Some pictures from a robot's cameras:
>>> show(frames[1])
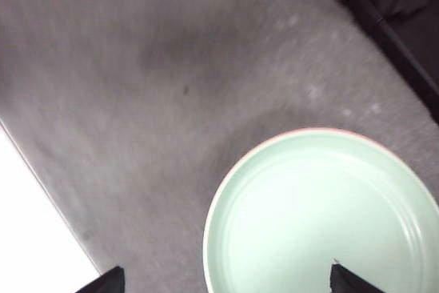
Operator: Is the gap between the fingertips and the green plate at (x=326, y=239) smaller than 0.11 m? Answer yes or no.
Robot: no
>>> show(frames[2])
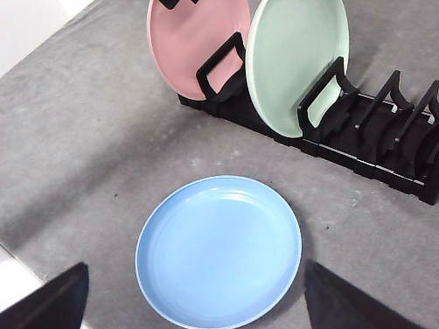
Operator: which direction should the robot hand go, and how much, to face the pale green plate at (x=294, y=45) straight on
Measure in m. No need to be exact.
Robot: 0.12 m right, 0.05 m up
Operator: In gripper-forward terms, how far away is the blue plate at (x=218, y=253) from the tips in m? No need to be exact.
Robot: 0.31 m
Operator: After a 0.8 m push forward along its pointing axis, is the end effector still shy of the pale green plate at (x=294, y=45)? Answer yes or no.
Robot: no
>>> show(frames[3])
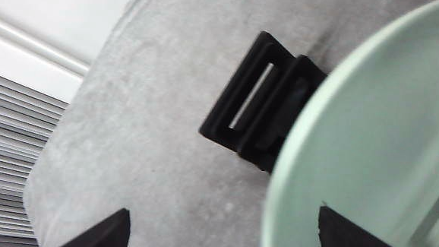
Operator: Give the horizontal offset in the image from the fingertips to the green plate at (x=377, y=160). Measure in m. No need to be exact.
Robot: 0.08 m right
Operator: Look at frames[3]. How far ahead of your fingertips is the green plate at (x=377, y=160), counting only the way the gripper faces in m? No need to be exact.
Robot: 0.05 m
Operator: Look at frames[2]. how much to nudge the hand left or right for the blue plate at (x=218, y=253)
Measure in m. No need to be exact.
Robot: 0.03 m right
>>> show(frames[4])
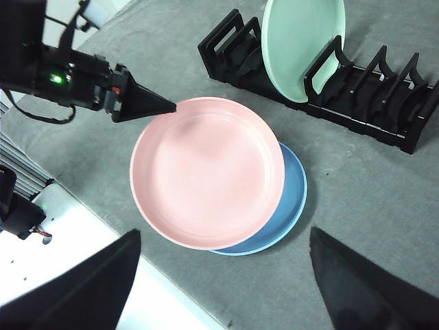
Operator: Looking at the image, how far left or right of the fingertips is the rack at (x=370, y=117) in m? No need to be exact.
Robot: 0.22 m right
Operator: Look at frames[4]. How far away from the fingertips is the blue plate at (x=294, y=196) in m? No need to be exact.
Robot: 0.33 m
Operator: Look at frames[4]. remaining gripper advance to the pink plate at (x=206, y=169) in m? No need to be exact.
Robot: 0.29 m
